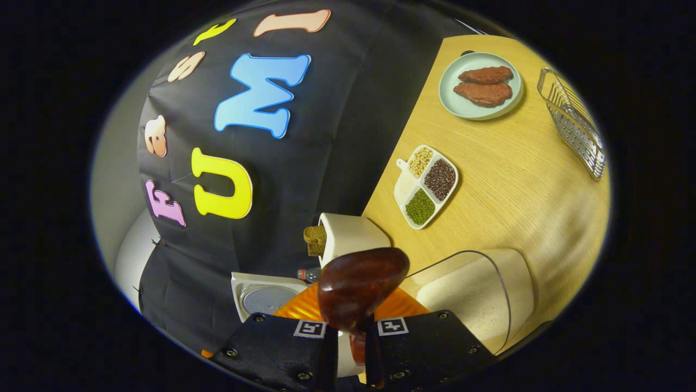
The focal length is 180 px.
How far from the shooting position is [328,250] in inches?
14.77

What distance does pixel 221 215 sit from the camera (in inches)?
24.74

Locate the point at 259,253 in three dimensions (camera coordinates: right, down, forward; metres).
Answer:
(-0.431, 0.295, 0.731)

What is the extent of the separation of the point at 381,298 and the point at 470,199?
253mm

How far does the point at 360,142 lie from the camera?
538 millimetres

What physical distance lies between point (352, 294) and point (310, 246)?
0.405 m

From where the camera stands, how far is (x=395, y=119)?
495 millimetres

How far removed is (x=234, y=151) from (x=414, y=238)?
63.6 cm

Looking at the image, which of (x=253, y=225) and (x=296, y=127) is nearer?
(x=296, y=127)

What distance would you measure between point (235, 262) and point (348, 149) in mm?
824

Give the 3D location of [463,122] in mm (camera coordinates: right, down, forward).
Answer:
(216, -165, 248)

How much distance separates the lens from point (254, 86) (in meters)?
0.388

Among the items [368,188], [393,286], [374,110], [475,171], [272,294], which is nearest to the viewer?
[393,286]

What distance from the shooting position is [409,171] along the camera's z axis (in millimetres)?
389

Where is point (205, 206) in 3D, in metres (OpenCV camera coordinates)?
(-0.635, 0.034, 0.585)

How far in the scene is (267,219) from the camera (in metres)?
0.666

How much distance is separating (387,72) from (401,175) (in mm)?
377

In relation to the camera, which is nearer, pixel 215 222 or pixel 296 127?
pixel 296 127

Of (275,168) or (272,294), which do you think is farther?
(275,168)

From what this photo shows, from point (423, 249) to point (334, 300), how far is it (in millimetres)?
302

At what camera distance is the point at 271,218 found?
66.6cm

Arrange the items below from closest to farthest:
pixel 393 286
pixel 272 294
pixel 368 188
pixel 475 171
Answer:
pixel 393 286 < pixel 475 171 < pixel 272 294 < pixel 368 188

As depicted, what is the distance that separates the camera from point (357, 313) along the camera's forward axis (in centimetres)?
6.2
